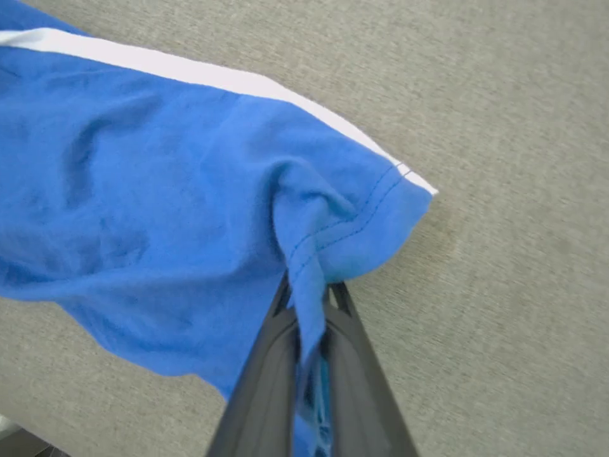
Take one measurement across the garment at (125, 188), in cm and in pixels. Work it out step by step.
Actual size ≈ 14.7 cm
Endpoints: (65, 310), (189, 60)
Size in the image = √((189 - 65)² + (310 - 60)²) = 279 px
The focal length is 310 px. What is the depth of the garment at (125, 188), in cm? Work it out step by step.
Distance from the camera = focal length × actual size / size in the image = 310 × 14.7 / 279 = 16.3 cm
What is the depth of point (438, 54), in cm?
17.9
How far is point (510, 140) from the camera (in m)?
0.176
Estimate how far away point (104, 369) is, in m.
0.171
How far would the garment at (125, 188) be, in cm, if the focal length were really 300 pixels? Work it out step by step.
Distance from the camera = focal length × actual size / size in the image = 300 × 14.7 / 279 = 15.8 cm
